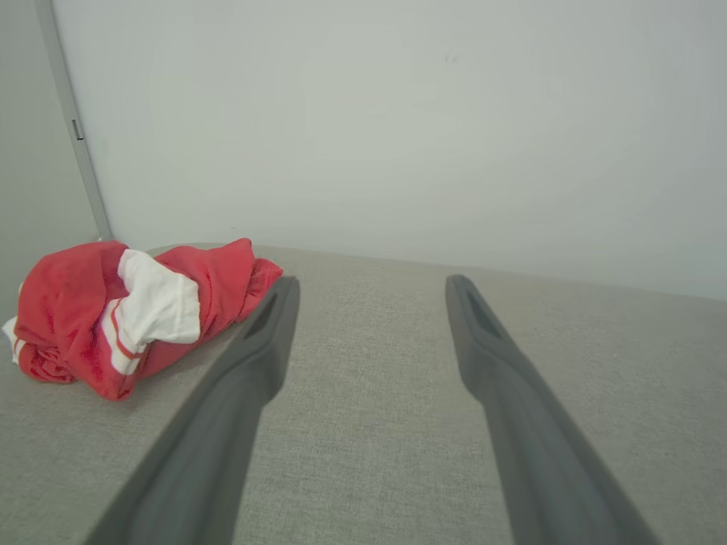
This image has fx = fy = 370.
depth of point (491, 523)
Point (491, 523) is at a depth of 0.201 m.
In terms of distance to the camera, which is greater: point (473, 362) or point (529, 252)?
Looking at point (473, 362) and point (529, 252), the one further back is point (529, 252).
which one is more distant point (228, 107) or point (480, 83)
Seen from the camera, of point (228, 107) and point (480, 83) the further one is point (228, 107).
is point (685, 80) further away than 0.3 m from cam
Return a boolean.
true
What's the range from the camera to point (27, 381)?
From the viewpoint of this photo, point (27, 381) is 0.292 m away.
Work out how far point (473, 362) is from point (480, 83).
The estimated distance from point (480, 83) to point (473, 362) is 0.584 m.
